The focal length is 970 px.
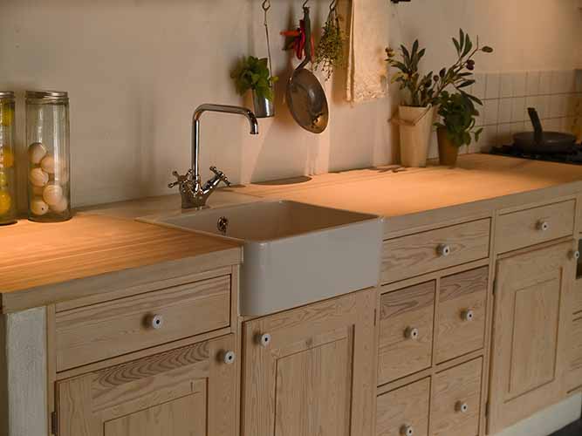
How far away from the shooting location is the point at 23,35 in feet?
7.76

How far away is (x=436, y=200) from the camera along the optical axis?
2785 millimetres

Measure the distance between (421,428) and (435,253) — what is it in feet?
1.71

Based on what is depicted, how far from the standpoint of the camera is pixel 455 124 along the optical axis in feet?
11.2

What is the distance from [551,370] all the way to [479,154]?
3.16 ft

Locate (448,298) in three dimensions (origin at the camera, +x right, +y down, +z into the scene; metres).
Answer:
(0.46, 0.23, 2.80)

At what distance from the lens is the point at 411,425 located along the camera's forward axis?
276 cm

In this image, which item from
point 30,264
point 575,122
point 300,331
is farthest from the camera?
point 575,122

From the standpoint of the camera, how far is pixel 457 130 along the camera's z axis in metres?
3.42

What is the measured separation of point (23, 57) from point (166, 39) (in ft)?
1.48

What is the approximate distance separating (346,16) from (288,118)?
404 millimetres

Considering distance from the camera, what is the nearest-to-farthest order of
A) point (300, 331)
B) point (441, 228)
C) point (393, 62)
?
point (300, 331), point (441, 228), point (393, 62)

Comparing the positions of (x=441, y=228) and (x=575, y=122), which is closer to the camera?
(x=441, y=228)

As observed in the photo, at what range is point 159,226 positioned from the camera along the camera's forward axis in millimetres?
2340

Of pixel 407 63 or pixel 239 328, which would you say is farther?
pixel 407 63

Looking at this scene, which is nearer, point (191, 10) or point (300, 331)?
point (300, 331)

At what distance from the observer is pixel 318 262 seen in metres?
2.28

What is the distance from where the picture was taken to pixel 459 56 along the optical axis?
3.69 m

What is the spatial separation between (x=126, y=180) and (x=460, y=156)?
1.60 meters

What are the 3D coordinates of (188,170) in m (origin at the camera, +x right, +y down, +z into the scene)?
(-0.28, -0.13, 2.69)

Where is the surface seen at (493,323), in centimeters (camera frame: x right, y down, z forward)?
(63, 33, 299)

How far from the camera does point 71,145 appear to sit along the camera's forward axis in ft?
8.29

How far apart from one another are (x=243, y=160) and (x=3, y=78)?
2.80 ft
